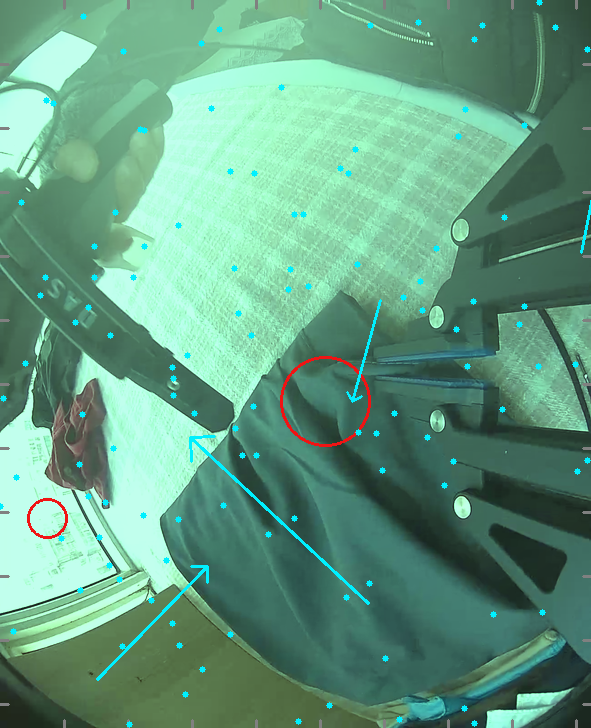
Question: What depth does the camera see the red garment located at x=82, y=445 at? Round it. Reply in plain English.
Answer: The camera is 31 centimeters from the red garment located at x=82, y=445.

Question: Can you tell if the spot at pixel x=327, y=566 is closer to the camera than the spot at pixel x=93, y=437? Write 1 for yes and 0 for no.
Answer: 1

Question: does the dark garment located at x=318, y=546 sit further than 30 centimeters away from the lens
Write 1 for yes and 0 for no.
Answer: 0

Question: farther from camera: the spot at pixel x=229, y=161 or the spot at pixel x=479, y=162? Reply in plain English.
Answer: The spot at pixel x=229, y=161.

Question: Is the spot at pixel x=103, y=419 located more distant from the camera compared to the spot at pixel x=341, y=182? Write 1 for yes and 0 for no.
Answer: 1

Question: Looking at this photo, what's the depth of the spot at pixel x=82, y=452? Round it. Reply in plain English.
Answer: Around 32 centimeters.

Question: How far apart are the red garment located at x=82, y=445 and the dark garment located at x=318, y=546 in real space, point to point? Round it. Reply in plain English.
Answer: I get 38 centimeters.

